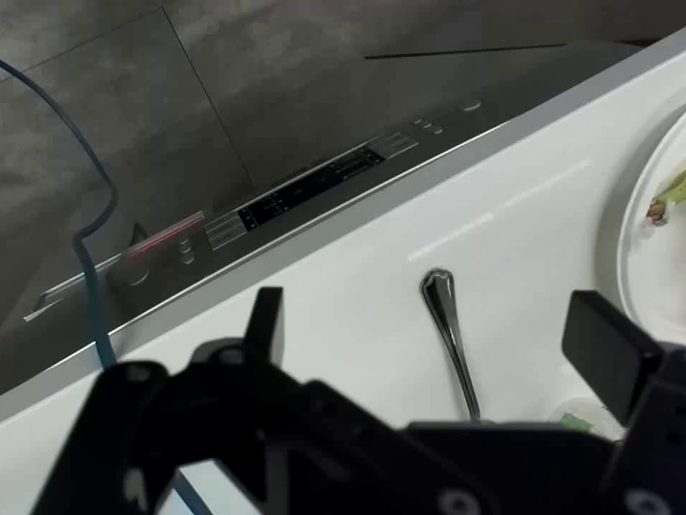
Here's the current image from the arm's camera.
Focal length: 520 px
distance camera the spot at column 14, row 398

approximately 0.320 meters

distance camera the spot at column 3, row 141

approximately 0.987 meters

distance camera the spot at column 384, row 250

approximately 0.349 meters

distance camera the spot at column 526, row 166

approximately 0.360 meters

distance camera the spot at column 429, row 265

approximately 0.364 meters

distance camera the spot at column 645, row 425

approximately 0.089 meters

